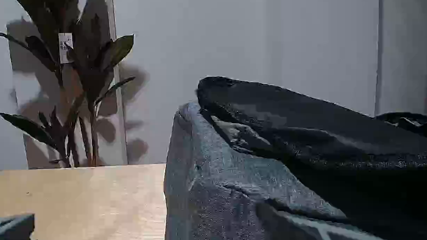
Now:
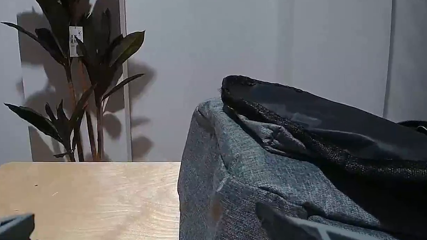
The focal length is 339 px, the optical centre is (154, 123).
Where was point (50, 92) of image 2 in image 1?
[43, 99]
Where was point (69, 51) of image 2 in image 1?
[59, 57]
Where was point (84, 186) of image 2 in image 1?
[75, 191]
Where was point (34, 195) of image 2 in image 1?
[27, 202]
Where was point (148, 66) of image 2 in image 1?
[140, 69]
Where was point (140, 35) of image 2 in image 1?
[129, 38]
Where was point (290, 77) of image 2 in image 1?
[279, 74]
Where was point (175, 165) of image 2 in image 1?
[161, 166]
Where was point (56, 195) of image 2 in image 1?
[47, 201]
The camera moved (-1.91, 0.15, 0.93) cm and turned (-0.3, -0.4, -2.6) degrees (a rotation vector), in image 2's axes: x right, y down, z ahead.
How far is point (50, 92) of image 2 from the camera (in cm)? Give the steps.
In image 1: (43, 99)
Lens distortion: small
With the camera's turn undone = (43, 99) rotated by (0.3, 0.4, 2.6) degrees = (47, 92)
Parallax in x = 47 - 50 = -3 px, too small to triangulate
Depth ≈ 165.2 cm
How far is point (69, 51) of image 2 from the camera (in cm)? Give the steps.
In image 1: (59, 57)
Lens distortion: small
With the camera's turn undone = (59, 57) rotated by (0.3, 0.4, 2.6) degrees = (65, 51)
Parallax in x = 65 - 69 = -4 px, too small to triangulate
Depth ≈ 140.9 cm
